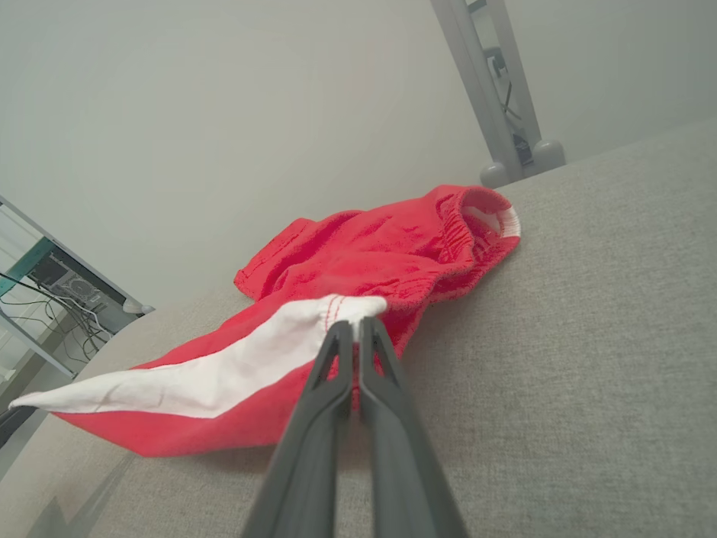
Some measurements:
Please report the distance between the lens and the surface at x=98, y=162. (Unit: inches) 29 inches.
Judge whether the surface at x=268, y=15 lies more than 11 inches away from the camera. Answer yes or no. Yes.
how far away is the surface at x=469, y=49 from the camera in this shot
(Unit: inches) 19 inches.
Check whether the distance from the camera to the surface at x=563, y=322 exceeds 20 inches. Answer yes or no. No.
If I'm looking through this camera, how far away is the surface at x=36, y=36 in inches? 23 inches.
